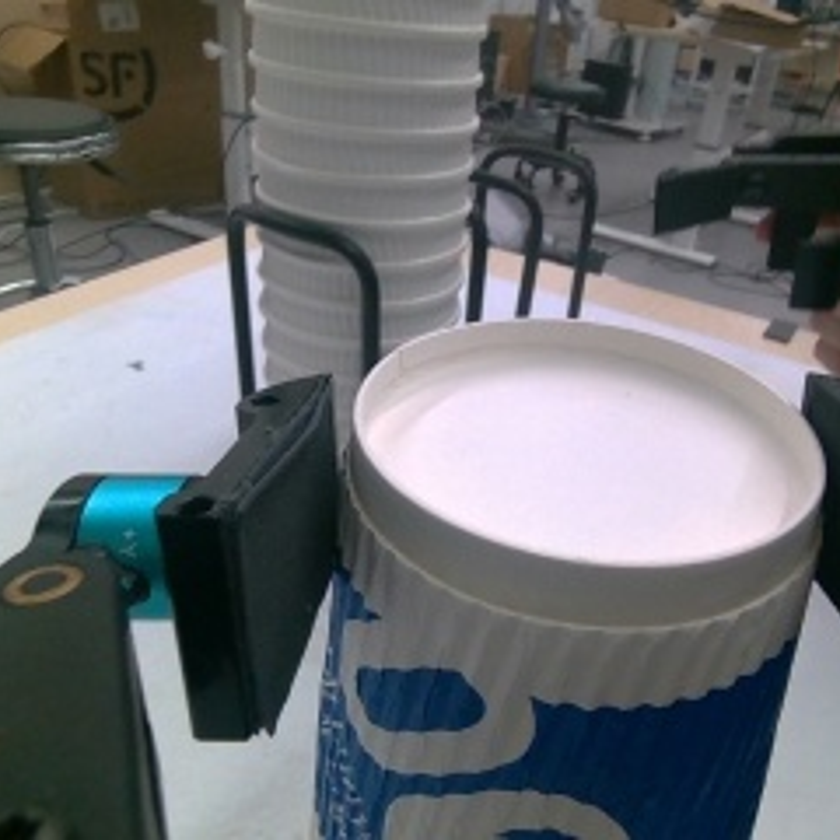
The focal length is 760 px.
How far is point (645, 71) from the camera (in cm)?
443.0
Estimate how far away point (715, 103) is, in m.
2.529
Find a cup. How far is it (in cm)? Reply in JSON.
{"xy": [582, 579], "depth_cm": 7.2}
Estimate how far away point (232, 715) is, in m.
0.076
